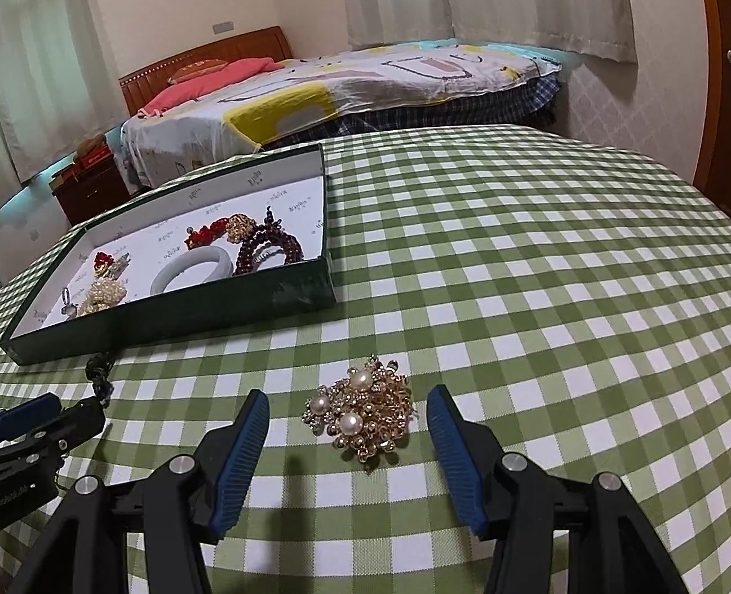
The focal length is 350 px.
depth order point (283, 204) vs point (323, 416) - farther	Point (283, 204).
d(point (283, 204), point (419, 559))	11.6 inches.
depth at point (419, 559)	3.7 inches.
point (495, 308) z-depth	7.0 inches.
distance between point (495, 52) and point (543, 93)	10.3 inches.
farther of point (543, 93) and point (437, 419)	Point (543, 93).
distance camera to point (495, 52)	42.9 inches.
